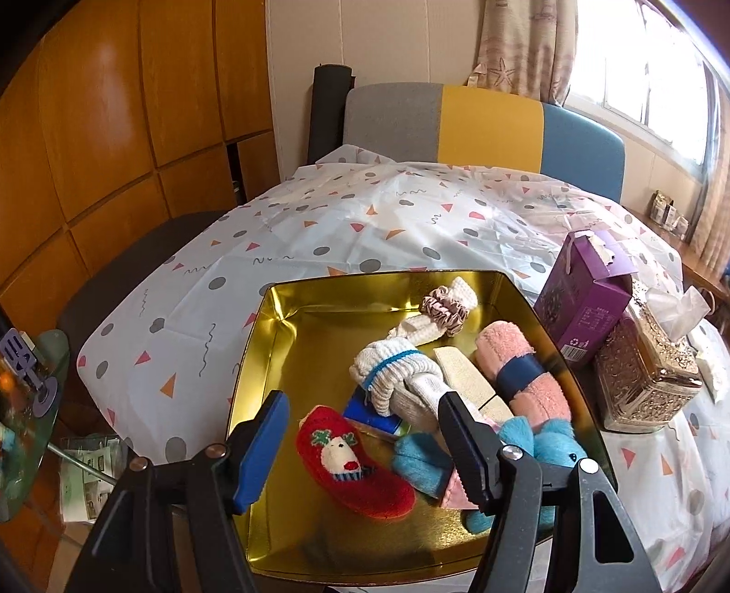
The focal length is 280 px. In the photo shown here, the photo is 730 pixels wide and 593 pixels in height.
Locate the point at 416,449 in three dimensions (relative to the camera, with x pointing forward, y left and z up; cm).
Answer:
(17.0, -3.5, -10.3)

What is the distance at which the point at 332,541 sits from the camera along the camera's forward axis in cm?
14.3

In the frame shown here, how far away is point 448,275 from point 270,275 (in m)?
0.259

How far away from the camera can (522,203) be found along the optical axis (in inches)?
28.05

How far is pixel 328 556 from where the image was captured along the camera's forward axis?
0.133 meters

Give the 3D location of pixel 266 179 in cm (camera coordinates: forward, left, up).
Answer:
(133.3, 51.4, 62.4)

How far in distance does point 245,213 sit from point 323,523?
0.675 meters

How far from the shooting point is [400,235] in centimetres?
46.2

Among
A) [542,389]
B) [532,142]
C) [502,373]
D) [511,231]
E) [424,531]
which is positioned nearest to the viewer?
[424,531]

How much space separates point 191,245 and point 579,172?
4.046 ft

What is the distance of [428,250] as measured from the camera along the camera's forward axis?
1.414ft

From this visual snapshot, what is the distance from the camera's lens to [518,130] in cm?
76.9

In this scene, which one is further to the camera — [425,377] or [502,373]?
[502,373]

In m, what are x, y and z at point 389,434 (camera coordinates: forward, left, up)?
(0.191, -0.019, -0.102)

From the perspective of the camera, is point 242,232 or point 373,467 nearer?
point 373,467

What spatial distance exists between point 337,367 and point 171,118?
107.5 centimetres

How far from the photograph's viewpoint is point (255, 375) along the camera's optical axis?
235 mm

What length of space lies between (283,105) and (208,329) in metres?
1.403

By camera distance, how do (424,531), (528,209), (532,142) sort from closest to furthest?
(424,531)
(528,209)
(532,142)

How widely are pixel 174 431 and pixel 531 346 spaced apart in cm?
37.3

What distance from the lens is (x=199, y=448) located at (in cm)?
19.8

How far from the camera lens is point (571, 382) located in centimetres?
18.7

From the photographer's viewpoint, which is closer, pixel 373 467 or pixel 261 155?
pixel 373 467
